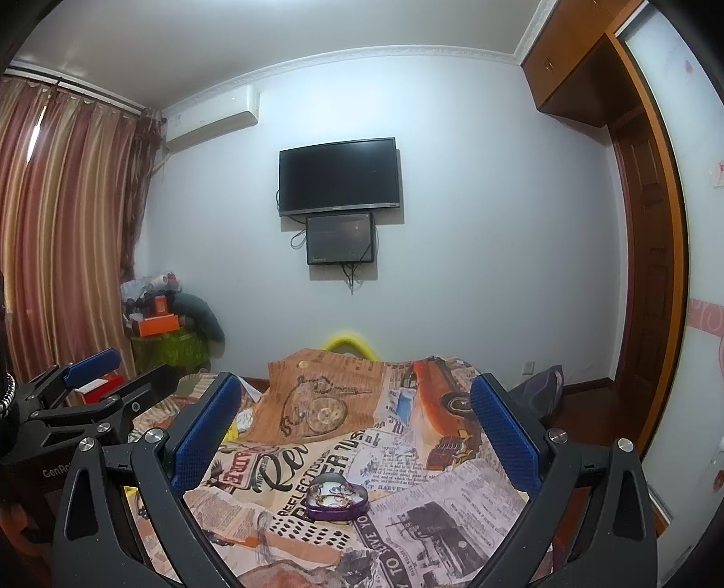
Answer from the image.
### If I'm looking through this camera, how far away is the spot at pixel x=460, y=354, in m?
I'd estimate 1.634 metres.

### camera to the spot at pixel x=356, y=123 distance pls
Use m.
1.544 metres.

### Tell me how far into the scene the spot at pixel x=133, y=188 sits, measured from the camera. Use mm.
I'd say 1605 millimetres.

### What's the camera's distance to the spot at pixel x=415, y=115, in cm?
About 147.8 centimetres.

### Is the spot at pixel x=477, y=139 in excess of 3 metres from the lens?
No

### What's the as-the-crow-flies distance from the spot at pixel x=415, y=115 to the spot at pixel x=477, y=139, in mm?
Around 424 millimetres.

